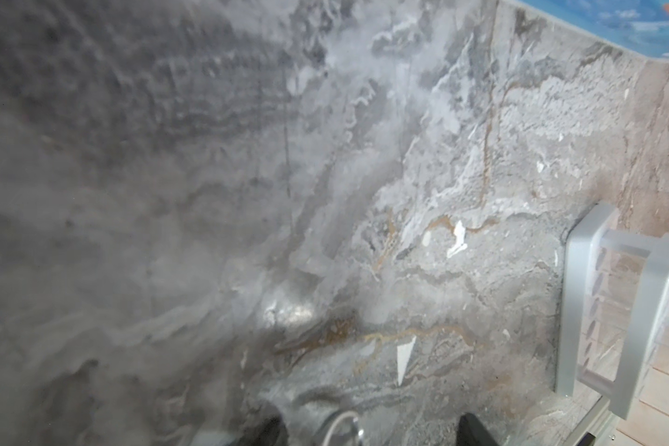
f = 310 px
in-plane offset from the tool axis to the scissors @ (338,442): Left: 1.1 centimetres, down: 2.2 centimetres
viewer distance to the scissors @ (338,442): 11.5 centimetres
